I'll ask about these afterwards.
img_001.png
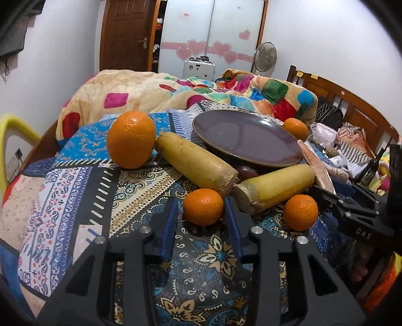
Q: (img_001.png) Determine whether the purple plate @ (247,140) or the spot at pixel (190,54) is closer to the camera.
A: The purple plate @ (247,140) is in front.
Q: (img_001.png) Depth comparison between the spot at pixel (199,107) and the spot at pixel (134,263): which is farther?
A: I think the spot at pixel (199,107).
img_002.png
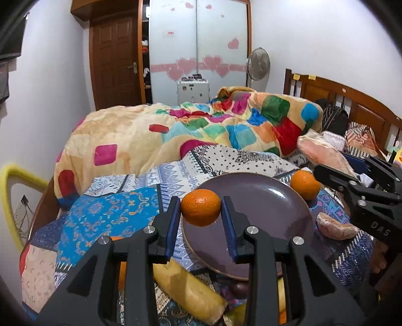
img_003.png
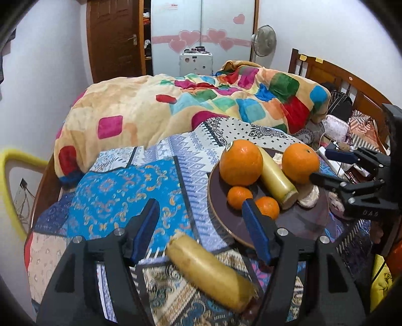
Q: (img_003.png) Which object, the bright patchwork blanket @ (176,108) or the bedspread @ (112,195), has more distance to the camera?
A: It would be the bright patchwork blanket.
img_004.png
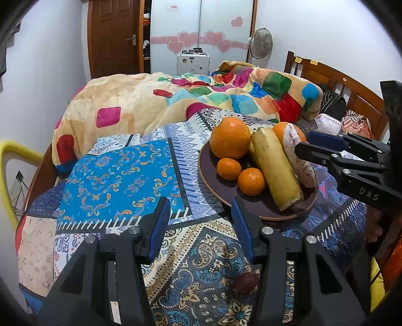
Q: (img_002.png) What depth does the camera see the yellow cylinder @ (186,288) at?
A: Approximately 109 mm.
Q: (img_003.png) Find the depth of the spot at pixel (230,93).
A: Depth: 629 mm.
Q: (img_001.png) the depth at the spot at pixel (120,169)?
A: 168 mm.
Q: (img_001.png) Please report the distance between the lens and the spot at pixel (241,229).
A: Roughly 79 mm.
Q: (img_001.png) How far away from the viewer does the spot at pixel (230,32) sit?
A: Around 1554 mm.
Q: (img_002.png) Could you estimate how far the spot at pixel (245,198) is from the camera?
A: 246 mm, roughly.
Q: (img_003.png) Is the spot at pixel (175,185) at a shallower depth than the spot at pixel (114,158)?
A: Yes.
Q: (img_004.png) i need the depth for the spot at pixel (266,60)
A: That's 1567 mm.
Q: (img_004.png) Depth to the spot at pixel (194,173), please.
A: The spot at pixel (194,173) sits about 230 mm away.
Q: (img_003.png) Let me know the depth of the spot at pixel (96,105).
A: I'd say 461 mm.
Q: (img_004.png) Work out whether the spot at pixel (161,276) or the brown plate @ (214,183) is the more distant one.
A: Looks like the brown plate @ (214,183).
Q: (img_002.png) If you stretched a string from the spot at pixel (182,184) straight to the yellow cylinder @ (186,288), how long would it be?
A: ~200 mm
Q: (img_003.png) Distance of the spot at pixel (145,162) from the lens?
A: Depth: 370 mm.
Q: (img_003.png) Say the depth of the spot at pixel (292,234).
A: I'd say 67 mm.
